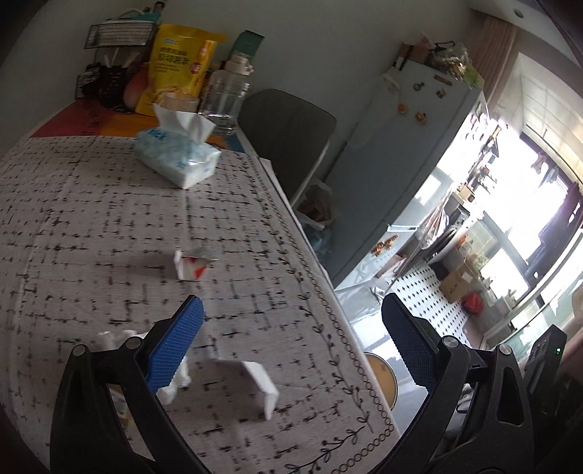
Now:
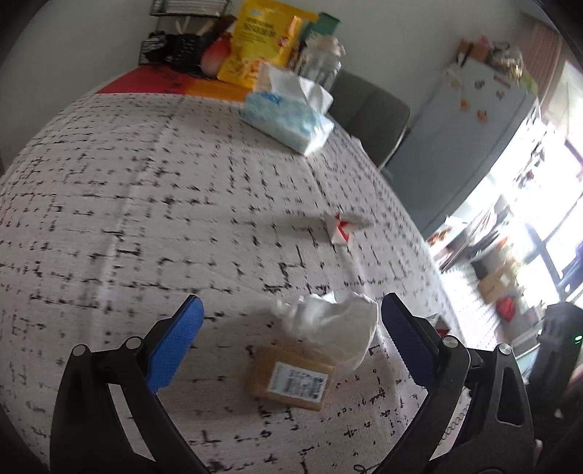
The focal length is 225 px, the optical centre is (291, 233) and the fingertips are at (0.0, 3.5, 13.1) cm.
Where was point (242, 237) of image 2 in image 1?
[100, 277]
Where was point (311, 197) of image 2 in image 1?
[175, 233]
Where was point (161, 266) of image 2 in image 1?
[47, 301]
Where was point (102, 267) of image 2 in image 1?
[16, 301]
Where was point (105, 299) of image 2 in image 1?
[17, 324]
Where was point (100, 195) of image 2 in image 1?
[17, 244]
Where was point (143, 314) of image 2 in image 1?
[36, 336]
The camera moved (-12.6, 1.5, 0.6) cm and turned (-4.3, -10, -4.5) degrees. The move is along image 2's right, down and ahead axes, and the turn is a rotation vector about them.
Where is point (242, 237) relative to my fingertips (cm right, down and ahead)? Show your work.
Same point in image 1: (100, 277)
Lens distortion: too large to triangulate
Depth by eye ≈ 19.7 cm
Right of the camera = (x - centre x) × depth / focal length = (242 - 291) × 19.7 / 225 = -4.3 cm
Down from the camera = (y - centre y) × depth / focal length = (237 - 233) × 19.7 / 225 = 0.4 cm
Offset = (right, down, depth) - fingertips = (-4.3, 0.4, 19.7) - (0.0, 3.5, 13.1) = (-4.3, -3.1, 6.6) cm
Between the fingers? no
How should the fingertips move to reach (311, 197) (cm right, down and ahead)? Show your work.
Same point in image 1: (175, 233)
Lens distortion: too large to triangulate
Depth by eye ≈ 27.6 cm
Right of the camera ≈ 2.6 cm
Down from the camera ≈ -4.5 cm
Offset = (right, down, depth) - fingertips = (2.6, -4.5, 27.6) - (0.0, 3.5, 13.1) = (2.6, -8.0, 14.5) cm
Between the fingers? no
